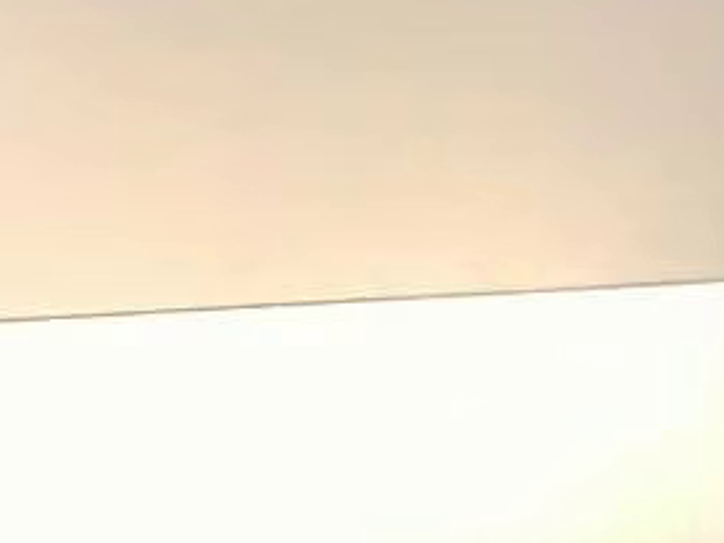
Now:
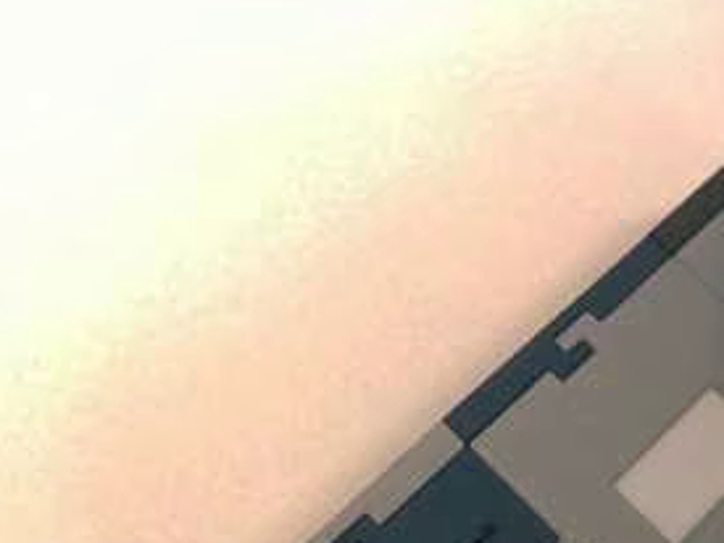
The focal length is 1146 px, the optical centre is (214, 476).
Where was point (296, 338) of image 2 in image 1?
out of view
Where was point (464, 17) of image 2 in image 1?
[604, 524]
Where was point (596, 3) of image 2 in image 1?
[715, 528]
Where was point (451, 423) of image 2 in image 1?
out of view
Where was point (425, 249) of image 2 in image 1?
out of view
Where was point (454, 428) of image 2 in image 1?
out of view
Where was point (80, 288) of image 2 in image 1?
out of view
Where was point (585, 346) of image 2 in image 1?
out of view
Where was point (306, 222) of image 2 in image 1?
out of view
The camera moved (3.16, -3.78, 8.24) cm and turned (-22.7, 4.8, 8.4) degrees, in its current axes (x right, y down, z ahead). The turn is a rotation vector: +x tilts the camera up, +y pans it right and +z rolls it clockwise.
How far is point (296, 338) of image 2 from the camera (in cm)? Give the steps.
In image 1: out of view, so can't triangulate
Depth ≈ 43.2 cm
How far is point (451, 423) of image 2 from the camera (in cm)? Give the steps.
In image 1: out of view, so can't triangulate
Depth ≈ 33.2 cm
